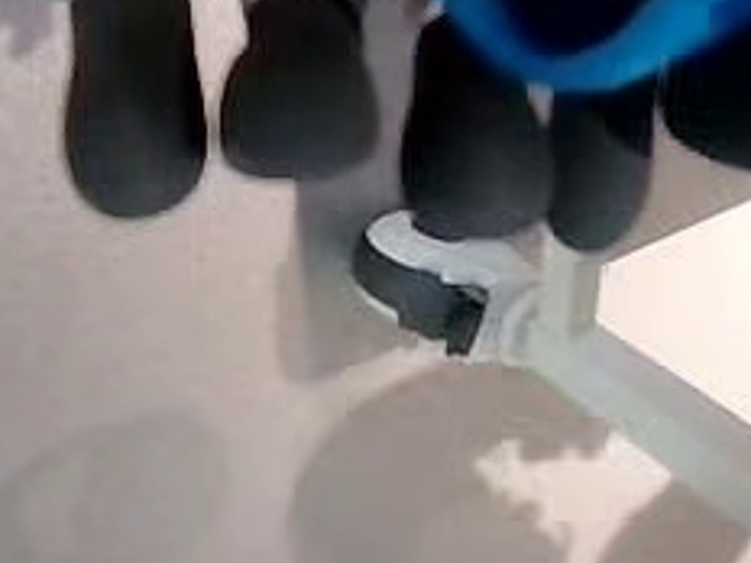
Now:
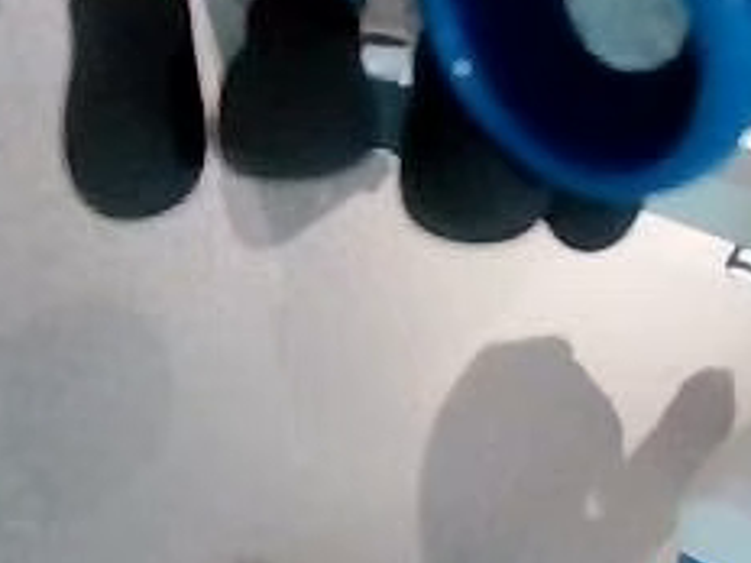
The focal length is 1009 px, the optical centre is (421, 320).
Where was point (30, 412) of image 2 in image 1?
[70, 495]
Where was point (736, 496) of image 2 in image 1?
out of view
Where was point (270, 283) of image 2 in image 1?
[305, 423]
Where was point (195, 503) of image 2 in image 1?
out of view
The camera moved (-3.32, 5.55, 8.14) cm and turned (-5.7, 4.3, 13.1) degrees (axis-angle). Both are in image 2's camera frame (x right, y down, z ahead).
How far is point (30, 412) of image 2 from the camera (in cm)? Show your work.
Same point in image 1: (70, 495)
Lens distortion: small
With the camera's turn undone = (70, 495) rotated by (5.7, -4.3, -13.1) degrees = (28, 481)
Disparity in y = 481 - 412 = 69 px
Pixels from centre = 481 - 320 = 161 px
Depth = (focal length * move down - pixels from centre * move ahead) / disparity = (1009 * 5.55 - 161 * 8.14) / 69 = (5599.95 - 1310.54) / 69 = 4289.41 / 69 = 62.2 cm
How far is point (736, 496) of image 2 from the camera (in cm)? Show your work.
Same point in image 1: out of view, so can't triangulate
Estimated depth ~ 40.0 cm
